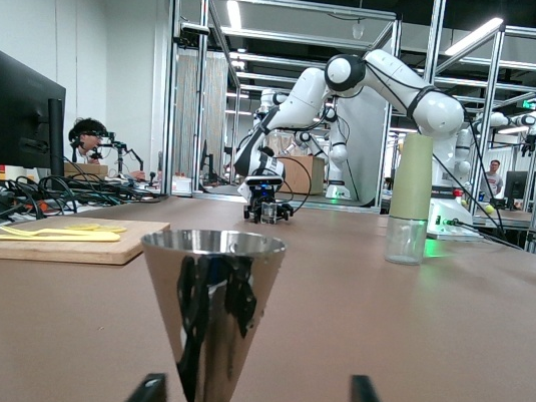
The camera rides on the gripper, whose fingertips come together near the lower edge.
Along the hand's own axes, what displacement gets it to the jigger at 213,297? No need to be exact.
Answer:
I can touch the jigger at 213,297 with my fingertips by moving 1 cm to the left, 5 cm up and 5 cm back.
